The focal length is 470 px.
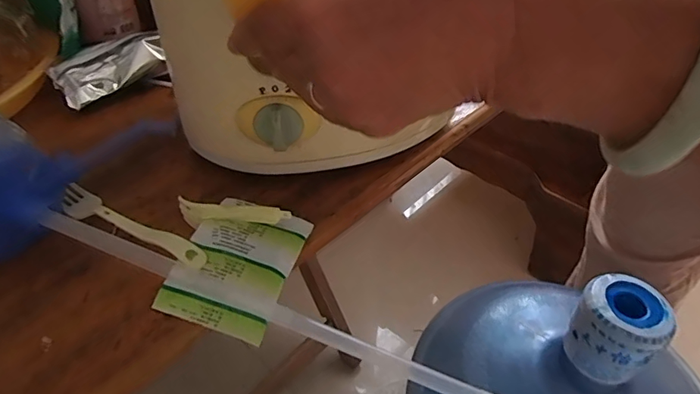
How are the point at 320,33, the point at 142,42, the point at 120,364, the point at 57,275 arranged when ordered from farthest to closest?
the point at 142,42, the point at 57,275, the point at 120,364, the point at 320,33

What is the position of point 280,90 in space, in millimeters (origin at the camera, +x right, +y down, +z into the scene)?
(-43, -66, 289)

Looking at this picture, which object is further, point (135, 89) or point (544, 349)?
point (135, 89)

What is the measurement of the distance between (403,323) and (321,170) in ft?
2.443

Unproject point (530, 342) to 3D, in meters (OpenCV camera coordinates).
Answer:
(0.153, 0.122, 0.395)

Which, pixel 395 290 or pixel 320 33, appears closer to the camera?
pixel 320 33

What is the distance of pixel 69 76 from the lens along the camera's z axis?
1.333ft

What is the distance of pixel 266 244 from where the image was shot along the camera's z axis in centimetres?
28.3

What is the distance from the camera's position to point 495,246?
1.061 metres

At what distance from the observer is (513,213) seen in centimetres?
107.0

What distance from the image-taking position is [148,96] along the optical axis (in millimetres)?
432

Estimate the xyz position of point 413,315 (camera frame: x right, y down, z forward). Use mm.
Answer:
(137, 257, 1016)

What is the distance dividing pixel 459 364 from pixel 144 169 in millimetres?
302

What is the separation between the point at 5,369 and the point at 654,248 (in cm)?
54.7

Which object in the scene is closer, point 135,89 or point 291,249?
point 291,249

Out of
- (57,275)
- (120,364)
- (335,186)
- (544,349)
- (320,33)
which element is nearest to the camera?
(320,33)

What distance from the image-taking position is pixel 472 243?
42.09 inches

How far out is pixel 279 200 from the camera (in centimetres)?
32.9

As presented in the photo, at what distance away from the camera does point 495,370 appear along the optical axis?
384 mm

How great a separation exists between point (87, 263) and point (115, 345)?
0.066 m

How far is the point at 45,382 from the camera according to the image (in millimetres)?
229

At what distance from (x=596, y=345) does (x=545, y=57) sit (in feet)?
0.742

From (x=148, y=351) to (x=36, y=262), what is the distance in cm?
10.3
